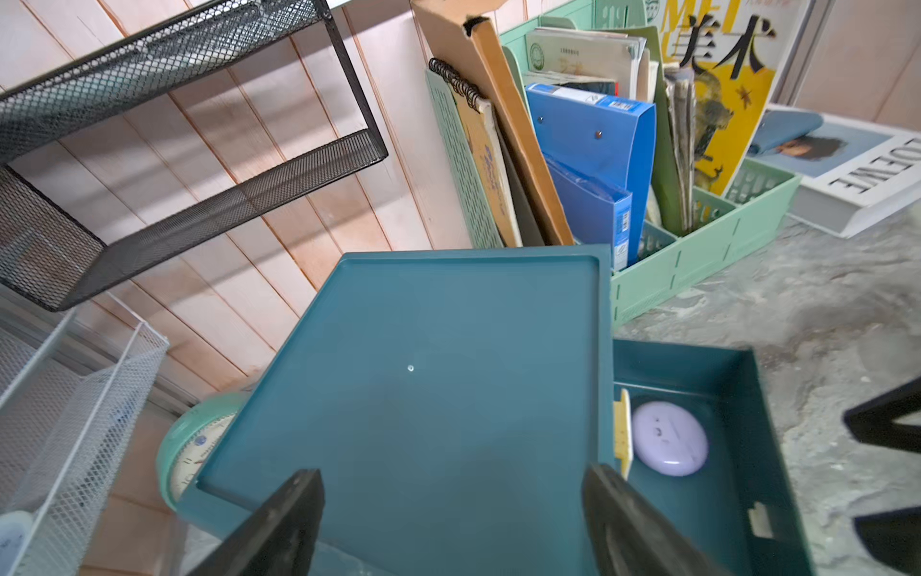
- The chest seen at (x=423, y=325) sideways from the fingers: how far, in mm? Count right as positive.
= -17
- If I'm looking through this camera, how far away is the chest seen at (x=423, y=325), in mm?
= 191
